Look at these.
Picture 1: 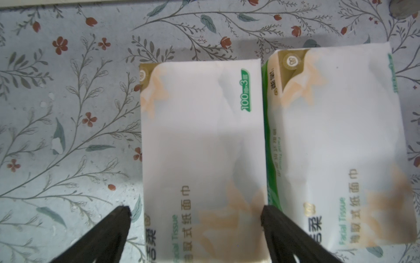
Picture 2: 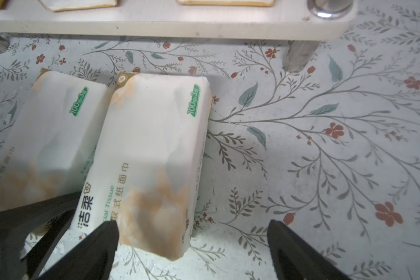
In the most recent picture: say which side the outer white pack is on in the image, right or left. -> Left.
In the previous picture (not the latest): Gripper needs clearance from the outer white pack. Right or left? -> Left.
